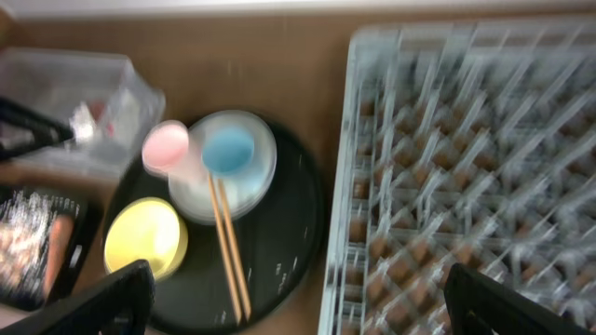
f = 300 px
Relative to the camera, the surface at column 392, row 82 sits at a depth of 0.49 m.
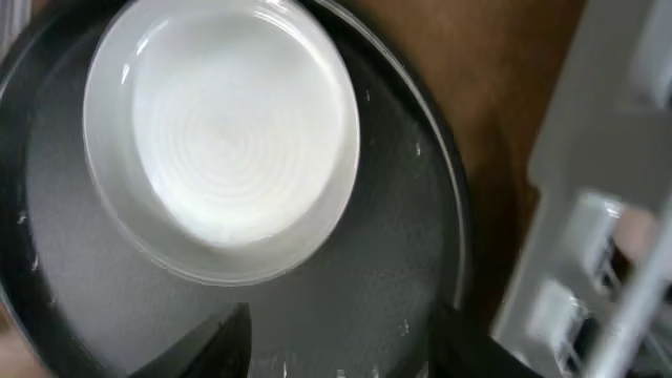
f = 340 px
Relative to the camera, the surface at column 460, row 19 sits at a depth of 0.20 m.
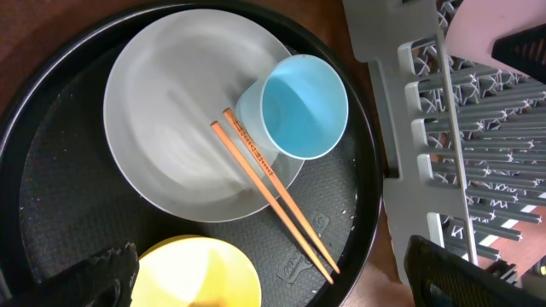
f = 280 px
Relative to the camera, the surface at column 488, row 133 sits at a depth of 0.44 m.
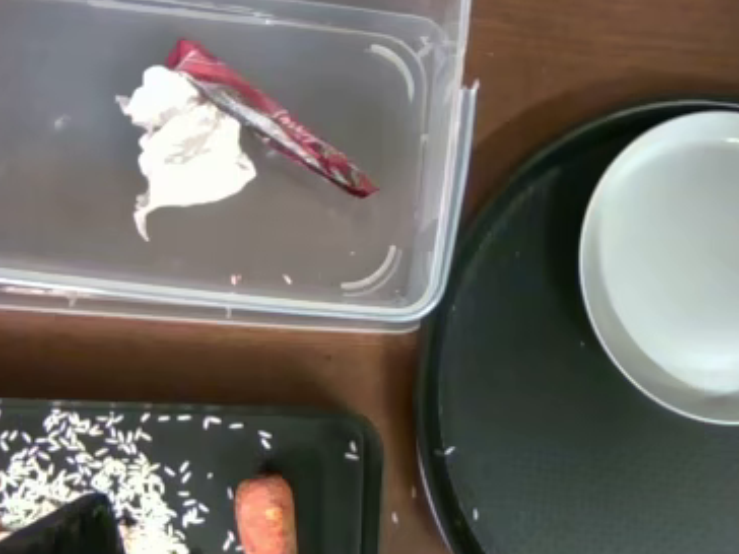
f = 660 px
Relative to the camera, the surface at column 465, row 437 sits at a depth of 0.38 m.
